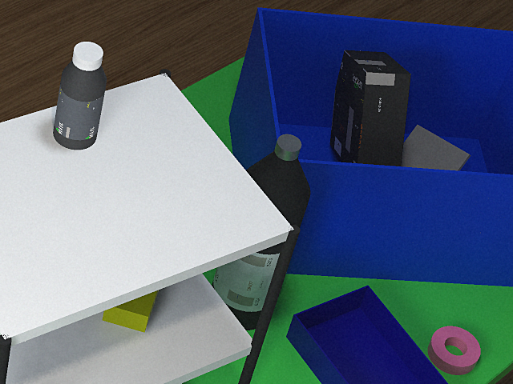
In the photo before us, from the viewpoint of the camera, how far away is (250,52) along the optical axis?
7.309ft

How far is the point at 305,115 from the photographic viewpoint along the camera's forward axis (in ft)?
7.736

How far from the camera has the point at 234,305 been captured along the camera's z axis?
2046 millimetres

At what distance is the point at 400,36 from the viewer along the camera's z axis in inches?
88.90

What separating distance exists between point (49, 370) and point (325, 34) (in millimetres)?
752

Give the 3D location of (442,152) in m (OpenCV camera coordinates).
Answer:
(0.272, -0.058, 2.287)

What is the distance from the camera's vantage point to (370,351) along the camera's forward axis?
6.872ft

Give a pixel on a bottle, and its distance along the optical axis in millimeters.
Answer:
[80,98], 1612 millimeters

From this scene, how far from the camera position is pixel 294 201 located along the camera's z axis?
1.918 metres

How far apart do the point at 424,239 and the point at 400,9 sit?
154.9 cm

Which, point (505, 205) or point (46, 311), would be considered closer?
point (46, 311)

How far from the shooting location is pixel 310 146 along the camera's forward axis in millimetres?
2344

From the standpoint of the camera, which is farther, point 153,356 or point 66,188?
point 153,356

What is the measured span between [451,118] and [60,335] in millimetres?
872

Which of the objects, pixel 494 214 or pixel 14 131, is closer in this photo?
pixel 14 131

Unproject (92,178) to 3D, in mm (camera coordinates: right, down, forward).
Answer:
(-172, -14, 1642)

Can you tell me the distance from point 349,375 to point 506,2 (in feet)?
6.047

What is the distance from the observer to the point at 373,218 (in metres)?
2.097
